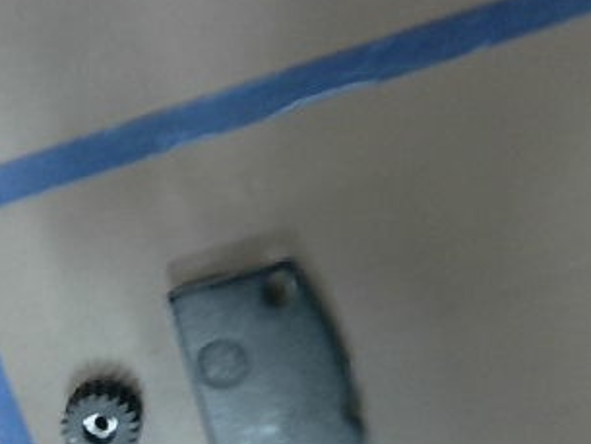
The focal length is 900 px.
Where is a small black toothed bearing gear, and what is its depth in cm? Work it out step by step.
Pixel: (103, 417)
Opposite edges: (62, 419), (140, 419)
Size in pixels = 140 - 62 = 78 px
Physical size ~ 2.1 cm
Distance from the camera = focal length * physical size / size in pixels = 900 * 2.1 / 78 = 24.2 cm
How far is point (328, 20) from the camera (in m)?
0.216
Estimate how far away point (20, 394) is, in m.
0.250
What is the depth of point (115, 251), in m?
0.236
